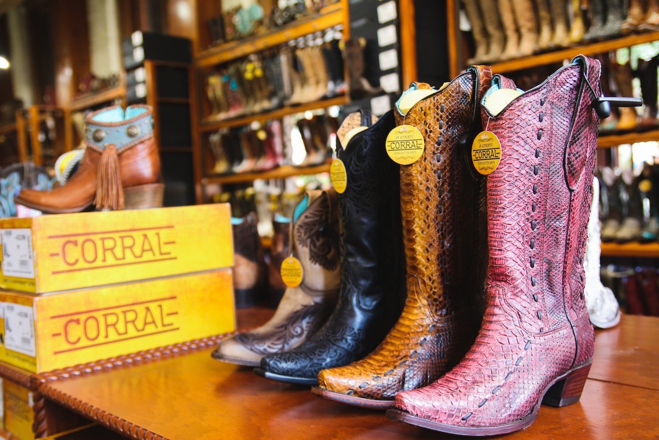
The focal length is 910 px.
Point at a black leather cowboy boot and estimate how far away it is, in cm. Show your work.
Position in the image: (358, 263)
Endpoints: (316, 382), (391, 113)
Size in pixels = √((391 − 316)² + (382 − 113)²) = 279 px
Physical size ≈ 35.0 cm
Distance = focal length × physical size ÷ size in pixels = 910 × 35.0 ÷ 279 = 114.2 cm
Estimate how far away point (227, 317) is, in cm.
150.6
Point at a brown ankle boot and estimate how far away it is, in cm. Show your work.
Position in the image: (109, 167)
Endpoints: (44, 212), (152, 132)
Size in pixels = √((152 − 44)² + (212 − 132)²) = 134 px
Physical size ≈ 21.9 cm
Distance = focal length × physical size ÷ size in pixels = 910 × 21.9 ÷ 134 = 148.7 cm
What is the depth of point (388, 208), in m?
1.147
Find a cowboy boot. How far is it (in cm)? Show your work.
Position in the image: (429, 256)
Endpoints: (390, 406), (472, 69)
Size in pixels = √((472 − 390)² + (406 − 69)²) = 347 px
Physical size ≈ 40.3 cm
Distance = focal length × physical size ÷ size in pixels = 910 × 40.3 ÷ 347 = 105.7 cm
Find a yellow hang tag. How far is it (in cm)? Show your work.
Position in the image: (485, 152)
Endpoints: (485, 175), (486, 131)
Size in pixels = √((486 − 485)² + (175 − 131)²) = 44 px
Physical size ≈ 4.8 cm
Distance = focal length × physical size ÷ size in pixels = 910 × 4.8 ÷ 44 = 99.3 cm
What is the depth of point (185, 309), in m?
1.456
